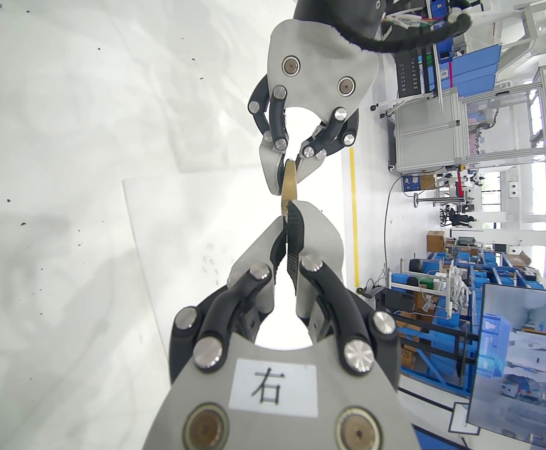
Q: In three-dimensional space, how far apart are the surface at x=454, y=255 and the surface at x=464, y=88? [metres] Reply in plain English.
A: The surface at x=454, y=255 and the surface at x=464, y=88 are 4.91 meters apart.
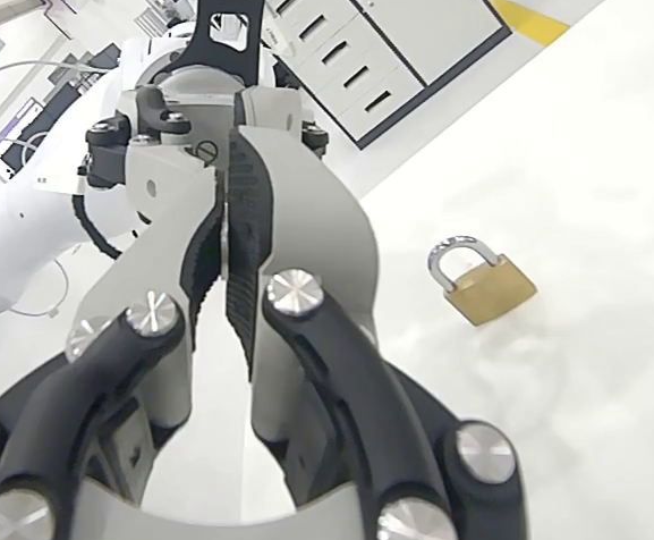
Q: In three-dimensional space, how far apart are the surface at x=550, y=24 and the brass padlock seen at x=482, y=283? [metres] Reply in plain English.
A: The surface at x=550, y=24 and the brass padlock seen at x=482, y=283 are 2.11 meters apart.
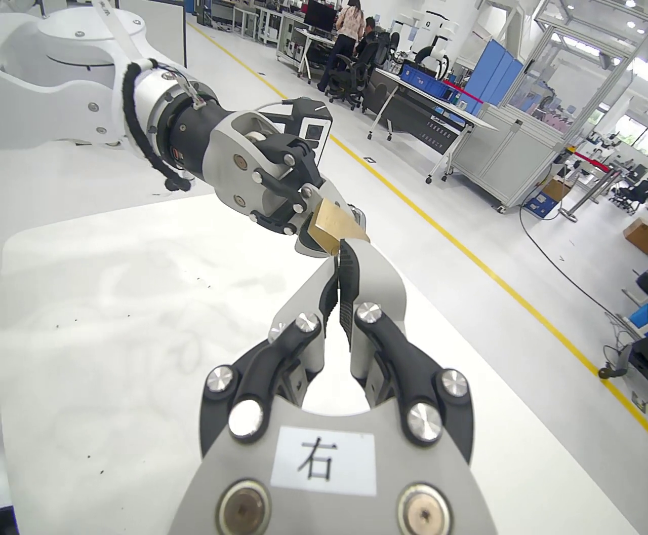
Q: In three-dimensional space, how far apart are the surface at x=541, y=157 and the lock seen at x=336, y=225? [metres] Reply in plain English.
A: The surface at x=541, y=157 and the lock seen at x=336, y=225 are 3.25 meters apart.
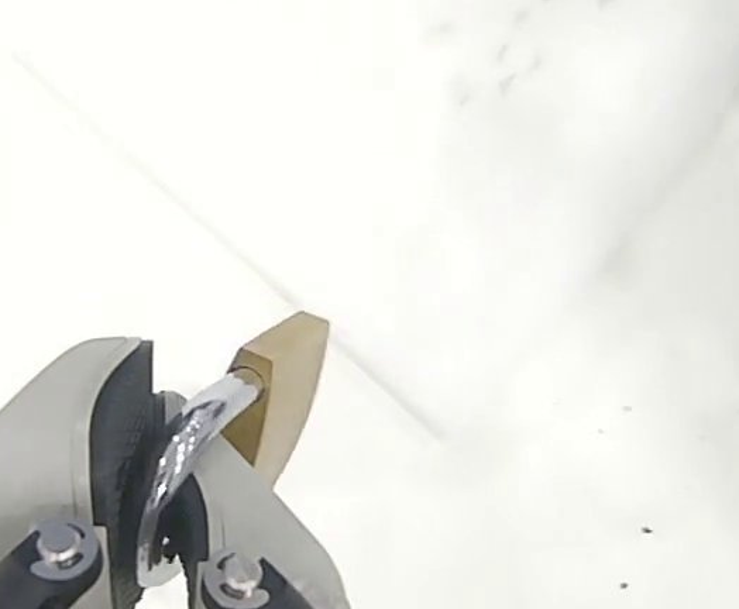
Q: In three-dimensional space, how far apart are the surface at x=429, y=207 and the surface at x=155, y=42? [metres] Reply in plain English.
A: The surface at x=429, y=207 and the surface at x=155, y=42 are 0.11 meters apart.
